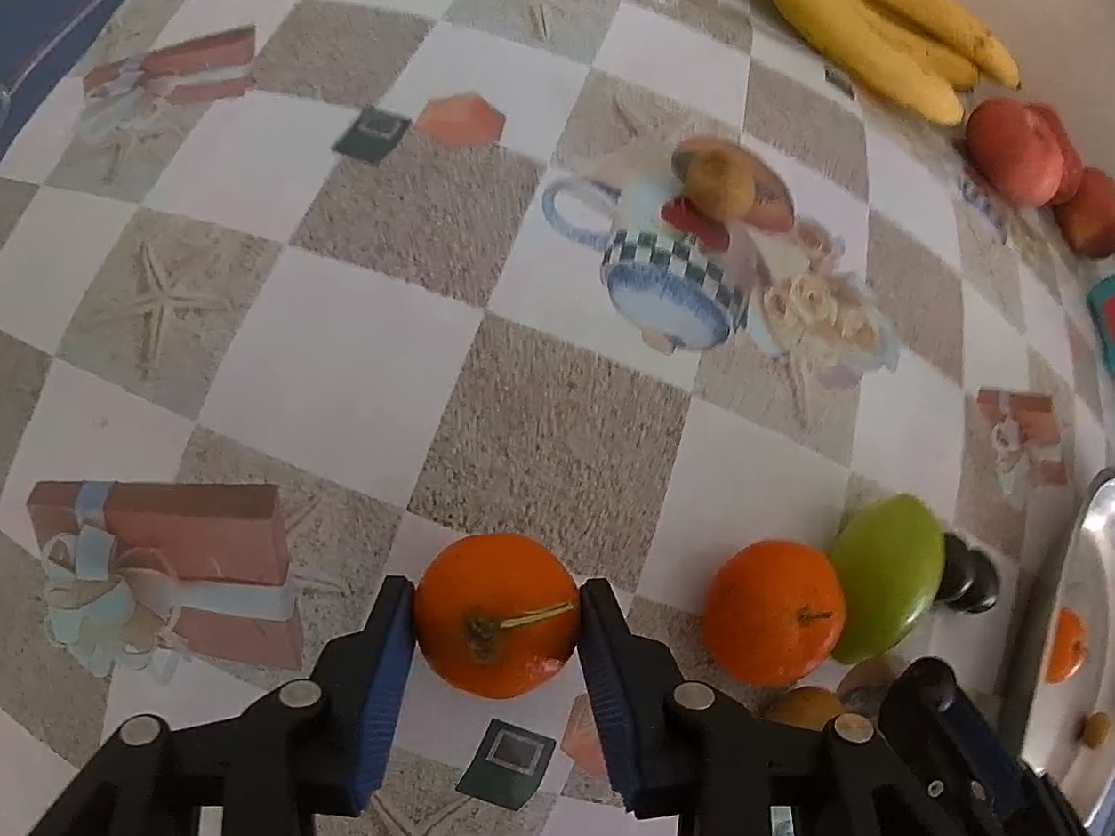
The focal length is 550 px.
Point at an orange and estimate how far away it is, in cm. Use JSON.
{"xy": [494, 612], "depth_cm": 10.2}
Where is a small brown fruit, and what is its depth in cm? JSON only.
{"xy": [718, 179], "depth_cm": 15.1}
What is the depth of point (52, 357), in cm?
13.9
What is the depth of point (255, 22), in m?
0.169
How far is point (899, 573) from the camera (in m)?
0.118
